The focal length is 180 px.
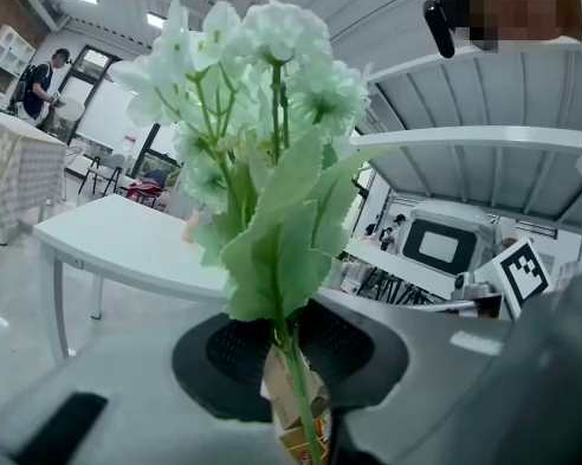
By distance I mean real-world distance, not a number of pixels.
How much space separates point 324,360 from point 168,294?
46.1 cm

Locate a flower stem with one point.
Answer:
(309, 432)

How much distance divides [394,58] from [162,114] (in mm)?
2228

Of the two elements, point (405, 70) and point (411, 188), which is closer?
point (405, 70)

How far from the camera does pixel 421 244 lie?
1.907ft

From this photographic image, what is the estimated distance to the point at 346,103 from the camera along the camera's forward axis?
7.7 cm

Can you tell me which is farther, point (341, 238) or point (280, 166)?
point (341, 238)

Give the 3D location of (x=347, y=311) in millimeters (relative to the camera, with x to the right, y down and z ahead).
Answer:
(28, 39, 85)

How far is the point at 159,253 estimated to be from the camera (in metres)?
0.46

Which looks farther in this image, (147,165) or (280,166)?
(147,165)

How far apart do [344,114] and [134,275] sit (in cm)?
50.5

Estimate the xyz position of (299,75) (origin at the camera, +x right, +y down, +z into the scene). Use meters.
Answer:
(0.005, -0.072, 0.064)

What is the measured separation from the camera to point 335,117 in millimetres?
80

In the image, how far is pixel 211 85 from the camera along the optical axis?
0.201 ft

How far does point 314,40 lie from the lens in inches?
2.15

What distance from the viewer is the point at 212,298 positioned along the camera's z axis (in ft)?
1.52

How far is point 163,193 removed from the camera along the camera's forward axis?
8.631 feet

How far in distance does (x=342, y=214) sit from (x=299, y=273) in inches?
1.37
